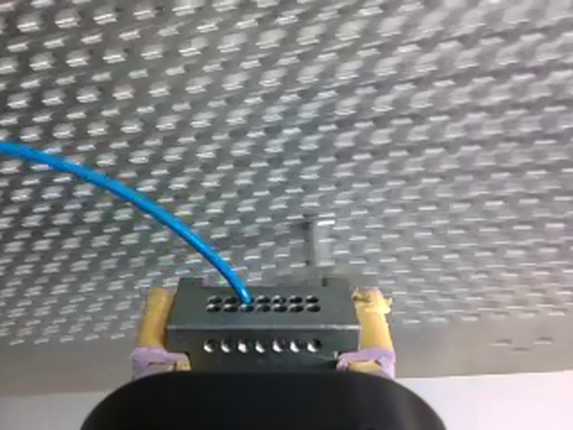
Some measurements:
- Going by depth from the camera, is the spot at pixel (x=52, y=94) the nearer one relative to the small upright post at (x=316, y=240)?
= Yes
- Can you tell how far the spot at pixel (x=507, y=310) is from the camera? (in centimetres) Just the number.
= 39.1
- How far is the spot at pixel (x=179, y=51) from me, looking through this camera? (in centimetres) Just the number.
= 28.0
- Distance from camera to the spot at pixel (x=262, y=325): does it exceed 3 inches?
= Yes
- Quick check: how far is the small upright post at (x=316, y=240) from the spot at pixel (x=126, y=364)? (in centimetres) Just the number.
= 19.6
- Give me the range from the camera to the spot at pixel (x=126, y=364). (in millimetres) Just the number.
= 422
